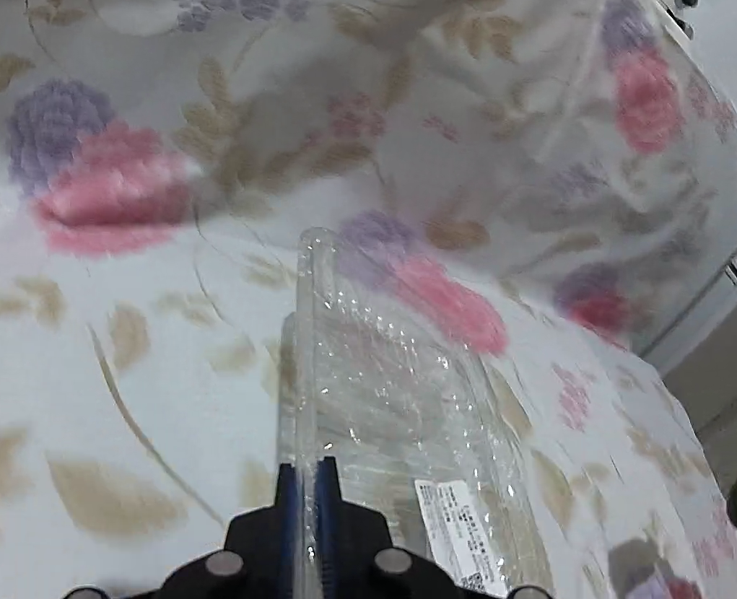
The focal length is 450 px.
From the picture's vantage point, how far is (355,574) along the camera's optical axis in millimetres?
73

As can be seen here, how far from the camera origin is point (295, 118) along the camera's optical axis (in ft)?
0.869

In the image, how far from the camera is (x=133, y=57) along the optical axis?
20.9cm

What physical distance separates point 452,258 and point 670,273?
0.972 feet

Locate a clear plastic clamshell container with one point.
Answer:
[398,404]

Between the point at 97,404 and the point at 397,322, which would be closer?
the point at 97,404

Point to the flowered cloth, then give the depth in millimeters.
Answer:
(88, 390), 162 millimeters

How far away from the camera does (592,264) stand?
1.379 feet

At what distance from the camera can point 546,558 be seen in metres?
0.189

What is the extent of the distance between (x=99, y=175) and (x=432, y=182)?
0.772ft

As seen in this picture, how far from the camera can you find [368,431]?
19.6 cm

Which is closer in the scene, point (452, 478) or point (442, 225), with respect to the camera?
point (452, 478)

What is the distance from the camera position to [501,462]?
0.224m

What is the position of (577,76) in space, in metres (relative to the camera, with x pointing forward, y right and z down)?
(0.300, 0.174, -0.185)

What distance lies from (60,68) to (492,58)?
0.280 meters

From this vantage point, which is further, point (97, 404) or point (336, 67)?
point (336, 67)

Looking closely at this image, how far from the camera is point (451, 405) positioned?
0.242m

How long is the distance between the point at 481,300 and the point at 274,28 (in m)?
0.256

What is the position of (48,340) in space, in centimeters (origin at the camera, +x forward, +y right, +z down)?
(17.1, -15.1, 1.5)
